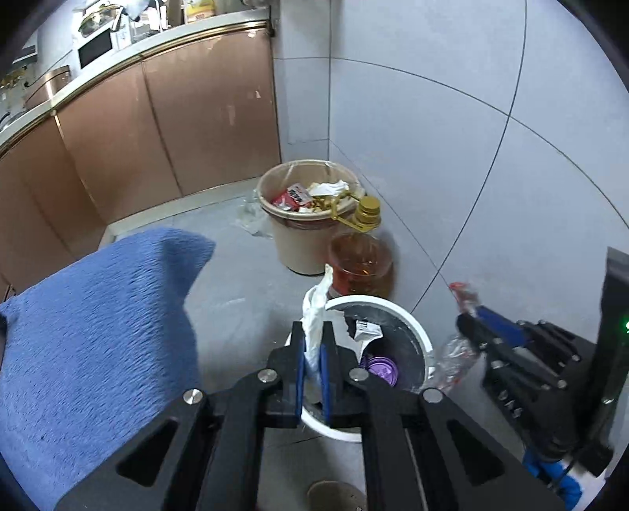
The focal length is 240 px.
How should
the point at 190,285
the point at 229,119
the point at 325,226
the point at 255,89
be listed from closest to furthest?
the point at 190,285 < the point at 325,226 < the point at 255,89 < the point at 229,119

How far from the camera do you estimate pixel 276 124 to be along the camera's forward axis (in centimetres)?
82.3

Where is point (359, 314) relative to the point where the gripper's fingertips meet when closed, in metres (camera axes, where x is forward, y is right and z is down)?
(0.296, 0.090, 0.056)

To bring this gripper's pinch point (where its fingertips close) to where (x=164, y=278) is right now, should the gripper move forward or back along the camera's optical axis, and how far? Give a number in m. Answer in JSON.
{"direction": "forward", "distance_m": 0.088}

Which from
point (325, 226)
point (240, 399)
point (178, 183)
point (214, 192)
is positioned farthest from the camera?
point (214, 192)

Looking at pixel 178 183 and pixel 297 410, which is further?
pixel 178 183

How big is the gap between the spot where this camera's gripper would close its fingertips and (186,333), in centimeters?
16.0

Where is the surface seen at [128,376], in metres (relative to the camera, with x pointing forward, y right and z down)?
(0.137, -0.145, 0.090)

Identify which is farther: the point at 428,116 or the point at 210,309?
the point at 210,309

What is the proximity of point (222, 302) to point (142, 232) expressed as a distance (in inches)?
19.75

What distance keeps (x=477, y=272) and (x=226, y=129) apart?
0.907 meters

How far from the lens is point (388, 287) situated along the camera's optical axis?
1.978 feet

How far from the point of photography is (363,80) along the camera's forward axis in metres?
0.425

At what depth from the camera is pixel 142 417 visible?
0.118 meters

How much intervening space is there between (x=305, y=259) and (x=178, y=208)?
2.275ft

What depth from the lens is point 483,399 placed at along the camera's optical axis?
0.969 feet

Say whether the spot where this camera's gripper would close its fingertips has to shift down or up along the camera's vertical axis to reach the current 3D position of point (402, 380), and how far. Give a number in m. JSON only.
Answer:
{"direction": "down", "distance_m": 0.185}

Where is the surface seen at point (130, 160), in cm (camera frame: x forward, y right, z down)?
(70.3, -72.0, -41.5)

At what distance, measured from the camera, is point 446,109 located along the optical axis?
25.8 cm

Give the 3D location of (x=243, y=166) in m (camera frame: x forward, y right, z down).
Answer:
(0.929, -0.276, -0.409)

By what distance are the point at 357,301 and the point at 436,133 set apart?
0.312 m

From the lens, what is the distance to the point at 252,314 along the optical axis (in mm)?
690

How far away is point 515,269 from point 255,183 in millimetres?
991

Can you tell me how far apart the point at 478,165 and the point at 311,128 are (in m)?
0.607

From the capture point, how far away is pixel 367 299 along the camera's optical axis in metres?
0.410

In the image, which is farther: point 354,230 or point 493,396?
point 354,230

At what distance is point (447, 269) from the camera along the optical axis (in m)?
0.371
